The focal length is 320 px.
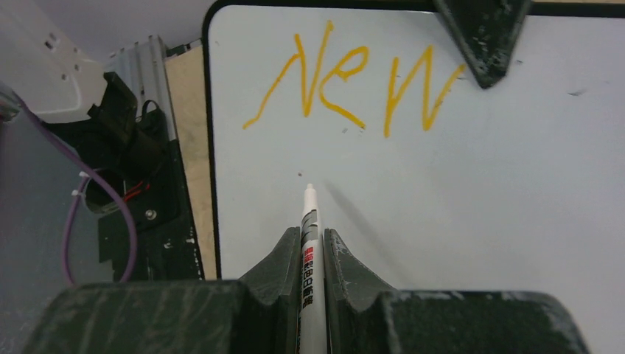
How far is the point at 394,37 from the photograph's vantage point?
0.17 m

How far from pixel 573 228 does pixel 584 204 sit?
0.01 m

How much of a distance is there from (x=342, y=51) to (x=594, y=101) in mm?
126

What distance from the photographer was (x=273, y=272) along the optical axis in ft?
0.28

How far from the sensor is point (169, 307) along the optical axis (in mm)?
32

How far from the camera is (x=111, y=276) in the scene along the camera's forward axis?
0.39 m

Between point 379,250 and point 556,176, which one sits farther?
point 379,250

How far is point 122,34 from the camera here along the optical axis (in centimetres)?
57.0

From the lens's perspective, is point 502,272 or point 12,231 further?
point 12,231

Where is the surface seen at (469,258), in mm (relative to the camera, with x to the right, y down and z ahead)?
(94, 48, 198)

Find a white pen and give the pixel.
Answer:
(309, 210)

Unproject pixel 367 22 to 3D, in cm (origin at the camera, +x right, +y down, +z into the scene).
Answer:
(2.6, -8.5, 17.0)

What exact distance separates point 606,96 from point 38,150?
2.307ft

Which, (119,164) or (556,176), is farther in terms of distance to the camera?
(119,164)

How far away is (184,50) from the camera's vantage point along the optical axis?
1.957ft

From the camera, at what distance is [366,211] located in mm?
211

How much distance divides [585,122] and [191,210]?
0.40 m

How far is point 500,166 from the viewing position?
0.567 ft
